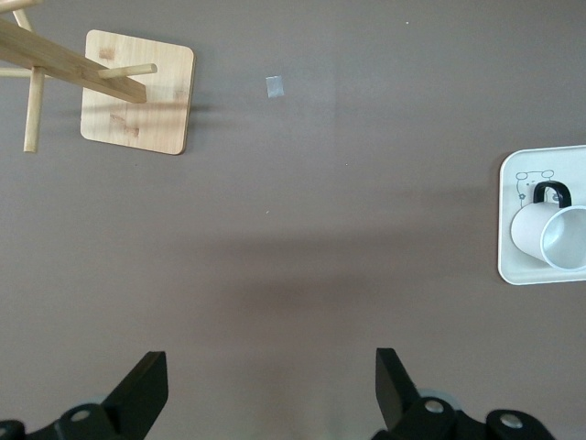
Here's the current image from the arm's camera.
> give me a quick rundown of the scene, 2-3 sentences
A wooden rack with pegs and a square base stands at the top left of a plain grey-brown surface. On the right, a white mug with a black handle lies on its side on a white tray that runs out of frame. Two black gripper fingers show along the bottom edge, with open surface between them and the other items.
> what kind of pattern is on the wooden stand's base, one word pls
Grain
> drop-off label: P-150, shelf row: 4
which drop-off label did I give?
The drop-off label is P-150.
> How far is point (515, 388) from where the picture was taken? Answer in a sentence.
That's 0.612 m.
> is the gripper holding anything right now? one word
No
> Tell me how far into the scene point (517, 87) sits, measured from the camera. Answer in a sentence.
The camera is 0.534 m from point (517, 87).
